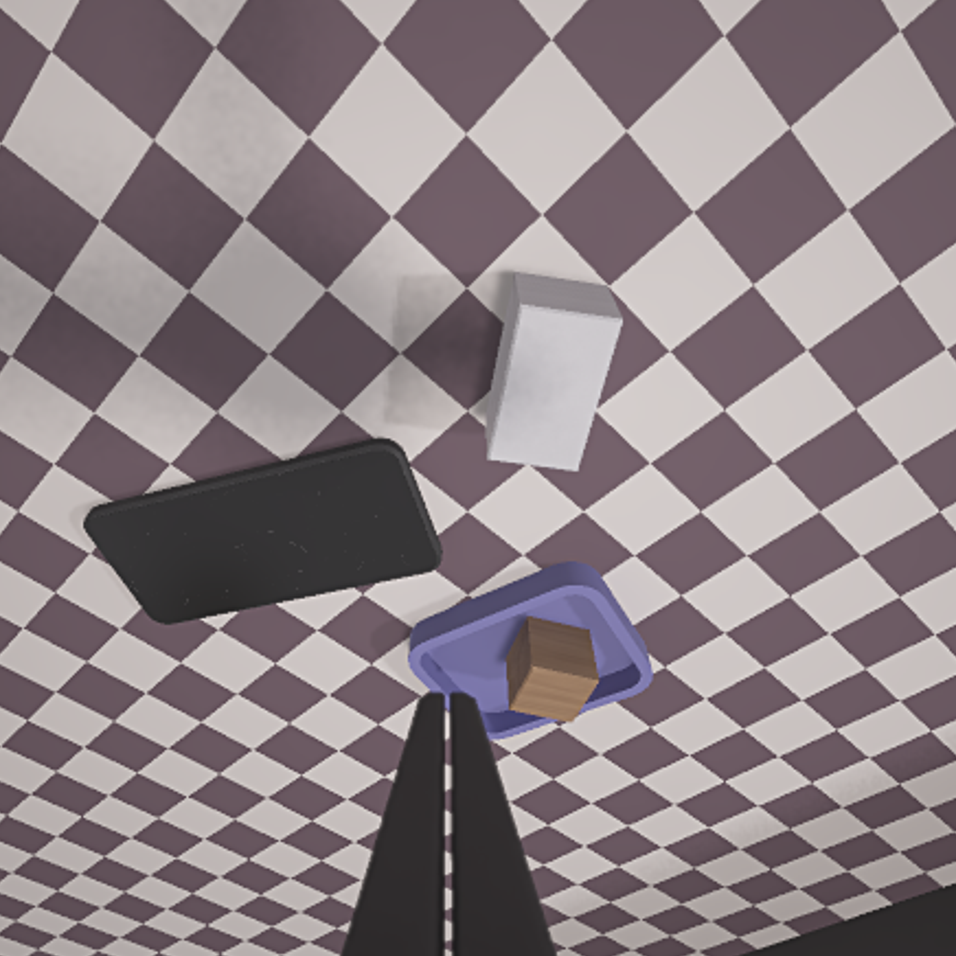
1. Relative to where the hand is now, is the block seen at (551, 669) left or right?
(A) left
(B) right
B
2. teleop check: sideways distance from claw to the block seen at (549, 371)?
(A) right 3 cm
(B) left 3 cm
A
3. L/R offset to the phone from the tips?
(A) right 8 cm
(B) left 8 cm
B
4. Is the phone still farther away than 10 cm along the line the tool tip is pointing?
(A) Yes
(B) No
A
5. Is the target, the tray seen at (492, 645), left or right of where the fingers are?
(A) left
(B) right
B
